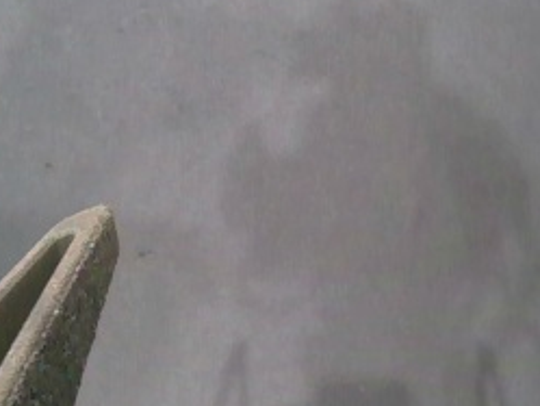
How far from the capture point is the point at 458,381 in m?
0.290

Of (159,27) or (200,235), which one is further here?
(159,27)

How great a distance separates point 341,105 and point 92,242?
219mm

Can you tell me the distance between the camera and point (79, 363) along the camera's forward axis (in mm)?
109

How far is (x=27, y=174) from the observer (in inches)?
12.76

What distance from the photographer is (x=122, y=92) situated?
12.94 inches

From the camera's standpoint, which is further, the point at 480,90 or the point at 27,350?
the point at 480,90

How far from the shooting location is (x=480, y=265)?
0.980ft

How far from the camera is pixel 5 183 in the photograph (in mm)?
324

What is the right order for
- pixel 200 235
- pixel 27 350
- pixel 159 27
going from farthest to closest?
1. pixel 159 27
2. pixel 200 235
3. pixel 27 350

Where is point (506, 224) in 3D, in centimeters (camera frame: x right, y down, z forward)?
(10.4, 1.0, 30.1)

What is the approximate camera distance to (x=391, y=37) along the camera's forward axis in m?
0.324

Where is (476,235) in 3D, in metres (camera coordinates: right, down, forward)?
(0.090, 0.014, 0.302)

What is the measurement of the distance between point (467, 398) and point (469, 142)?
0.112 m

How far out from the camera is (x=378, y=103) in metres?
0.318

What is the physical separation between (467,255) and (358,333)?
58 mm

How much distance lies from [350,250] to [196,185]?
7.4 centimetres

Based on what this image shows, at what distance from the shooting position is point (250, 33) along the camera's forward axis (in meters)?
0.330

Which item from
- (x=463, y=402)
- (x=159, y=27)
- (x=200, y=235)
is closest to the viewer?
(x=463, y=402)

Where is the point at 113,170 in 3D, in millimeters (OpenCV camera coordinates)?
(-69, -14, 321)

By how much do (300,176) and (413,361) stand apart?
3.71 inches

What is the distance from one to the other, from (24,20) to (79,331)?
26.5 centimetres

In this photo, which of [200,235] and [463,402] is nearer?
[463,402]
